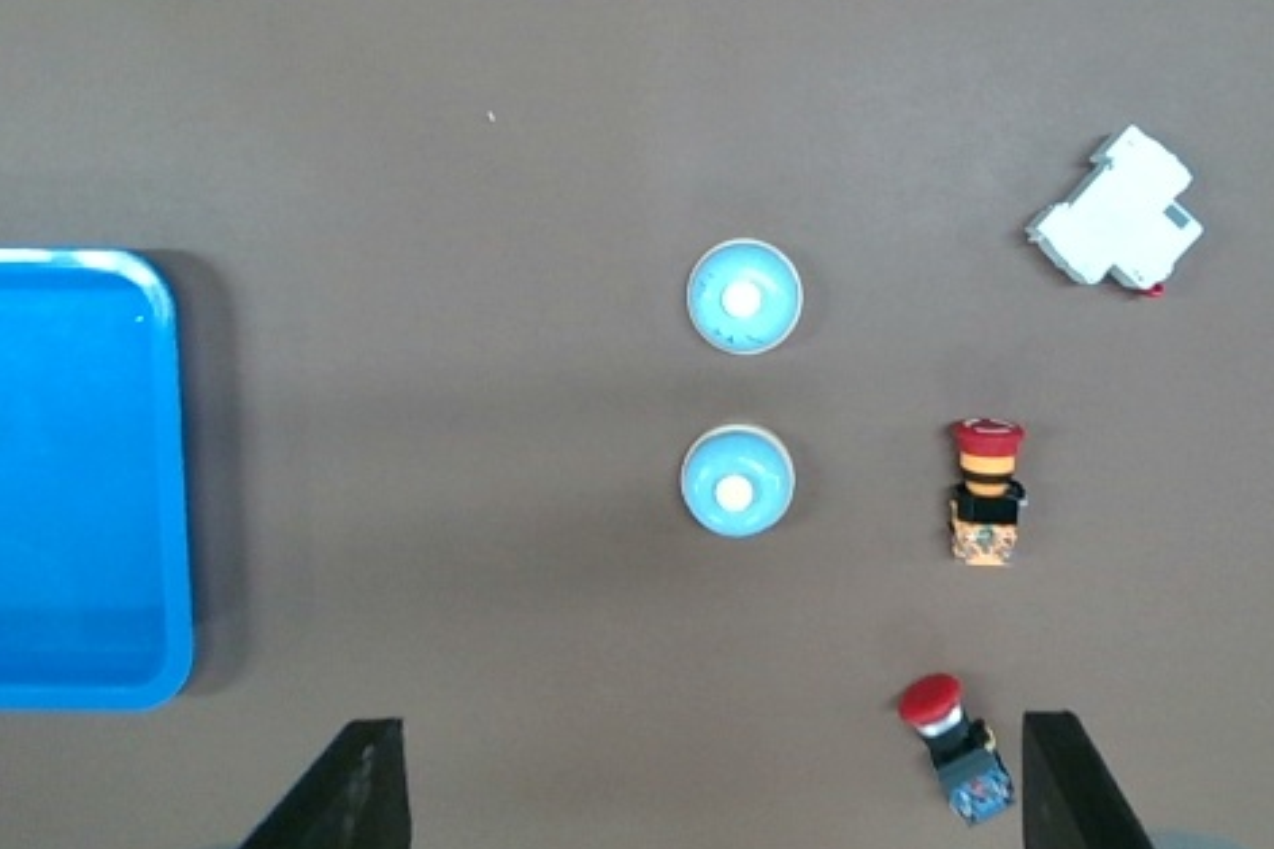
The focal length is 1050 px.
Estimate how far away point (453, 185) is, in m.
0.59
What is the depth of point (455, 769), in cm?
62.5
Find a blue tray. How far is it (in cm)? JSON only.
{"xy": [52, 590], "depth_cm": 61.6}
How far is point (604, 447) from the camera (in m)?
0.60
